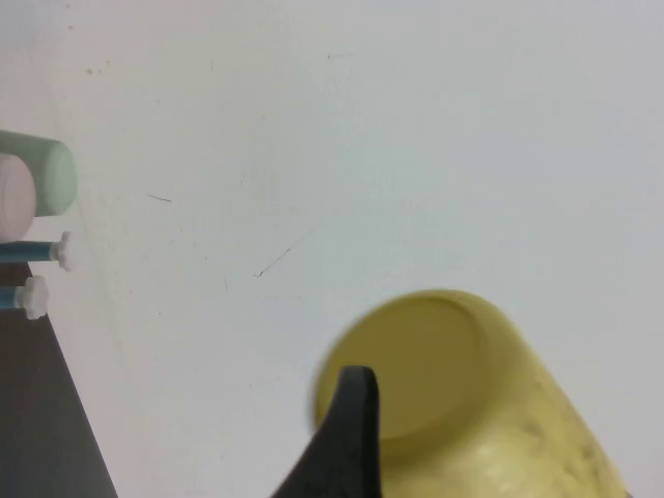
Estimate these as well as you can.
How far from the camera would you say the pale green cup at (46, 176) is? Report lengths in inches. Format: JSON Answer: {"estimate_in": 19.3}
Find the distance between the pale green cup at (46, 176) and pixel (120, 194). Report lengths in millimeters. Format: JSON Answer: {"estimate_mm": 221}
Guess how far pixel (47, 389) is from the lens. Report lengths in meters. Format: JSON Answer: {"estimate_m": 0.803}
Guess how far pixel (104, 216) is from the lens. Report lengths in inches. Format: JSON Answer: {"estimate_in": 28.6}
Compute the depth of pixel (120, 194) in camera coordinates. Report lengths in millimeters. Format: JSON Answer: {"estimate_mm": 711}
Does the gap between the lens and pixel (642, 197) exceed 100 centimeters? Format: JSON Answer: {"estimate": false}
